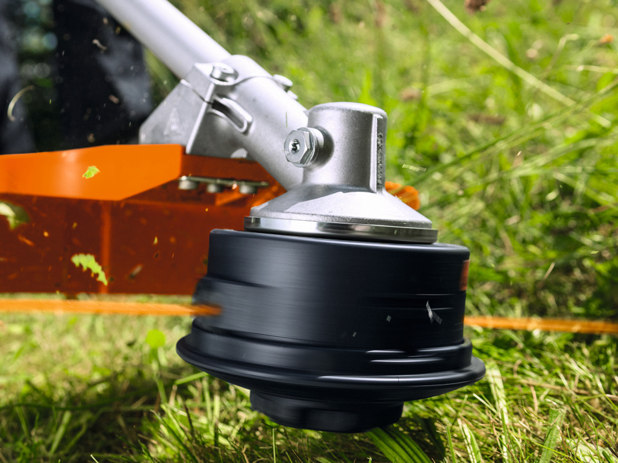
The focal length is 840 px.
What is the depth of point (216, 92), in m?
0.396
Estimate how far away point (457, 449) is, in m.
0.394
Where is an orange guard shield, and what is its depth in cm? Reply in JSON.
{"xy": [96, 219], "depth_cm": 44.2}
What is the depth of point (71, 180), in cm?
39.3
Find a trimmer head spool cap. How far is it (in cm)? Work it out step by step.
Pixel: (333, 326)
Endpoints: (199, 318), (468, 342)
Size in pixels = √((468 − 199)² + (342 − 318)²) = 270 px
Physical size ≈ 10.7 cm
Depth = focal length × physical size / size in pixels = 840 × 10.7 / 270 = 33.3 cm
